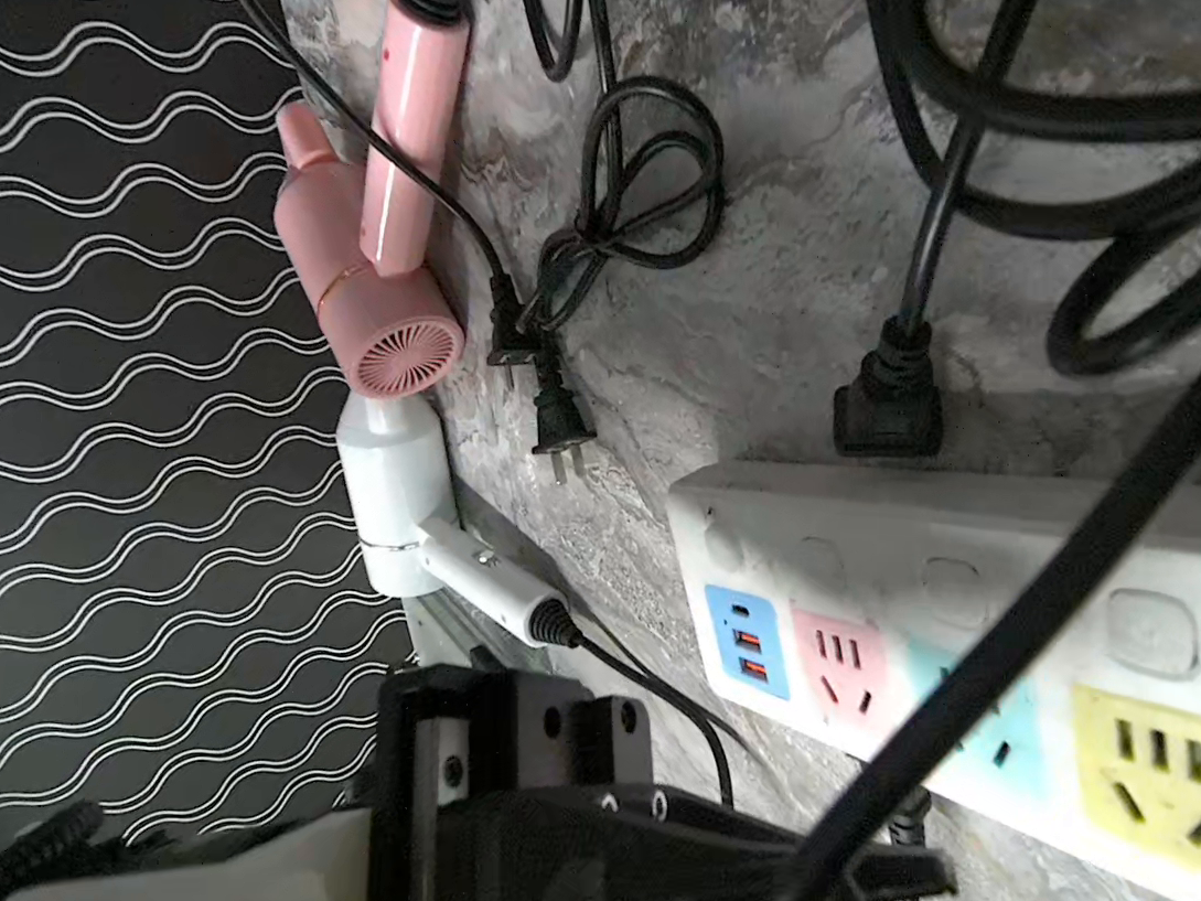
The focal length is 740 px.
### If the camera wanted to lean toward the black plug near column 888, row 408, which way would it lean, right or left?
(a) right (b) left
(a)

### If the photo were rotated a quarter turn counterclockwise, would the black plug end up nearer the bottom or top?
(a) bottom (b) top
(b)

